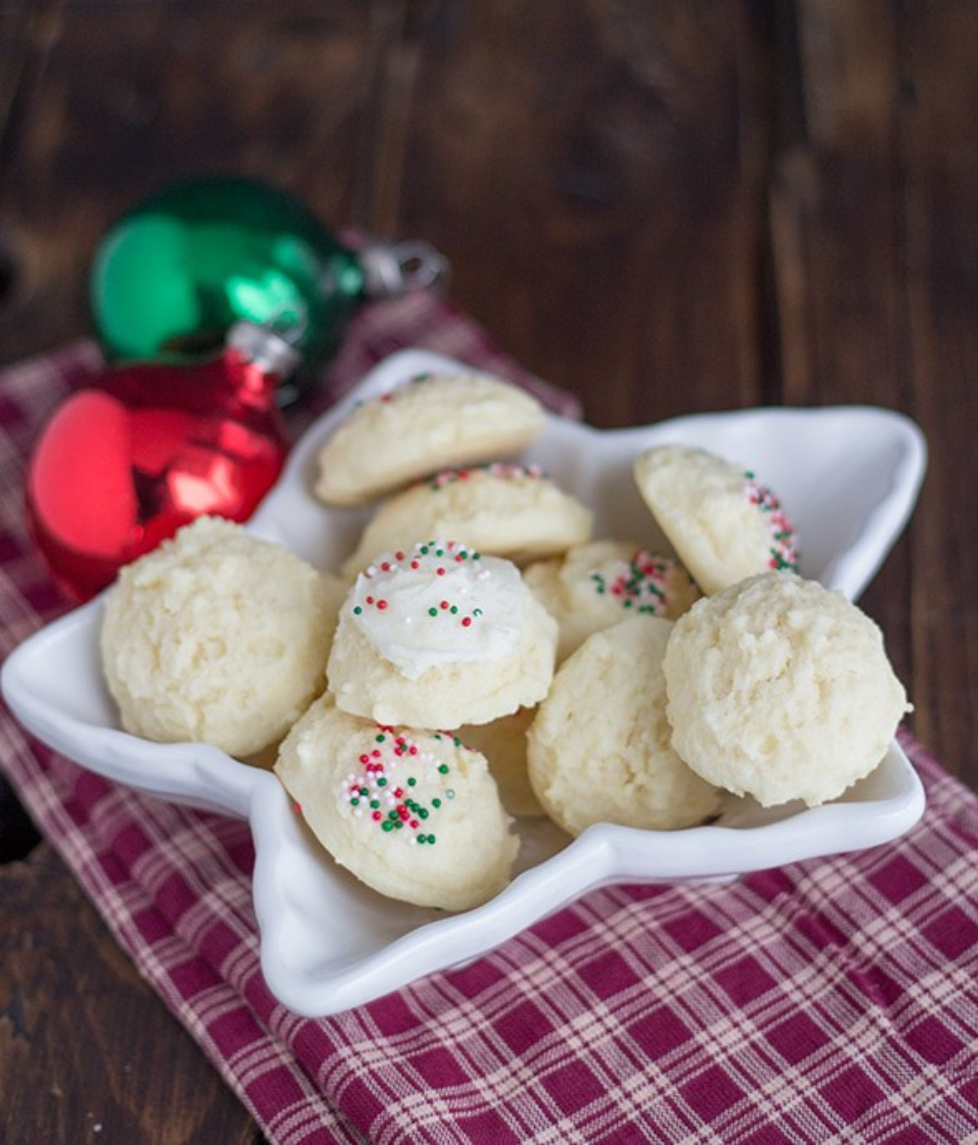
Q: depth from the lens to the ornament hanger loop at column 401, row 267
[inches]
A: It's roughly 22.9 inches from the lens.
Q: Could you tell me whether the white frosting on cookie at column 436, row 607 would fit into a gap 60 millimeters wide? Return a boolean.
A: True
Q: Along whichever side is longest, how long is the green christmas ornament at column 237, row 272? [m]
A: It's 0.089 meters long.
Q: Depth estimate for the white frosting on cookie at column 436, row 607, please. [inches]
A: About 16.2 inches.
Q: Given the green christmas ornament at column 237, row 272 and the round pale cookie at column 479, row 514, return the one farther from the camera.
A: The green christmas ornament.
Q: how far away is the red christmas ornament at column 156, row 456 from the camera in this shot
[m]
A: Its depth is about 0.490 meters.
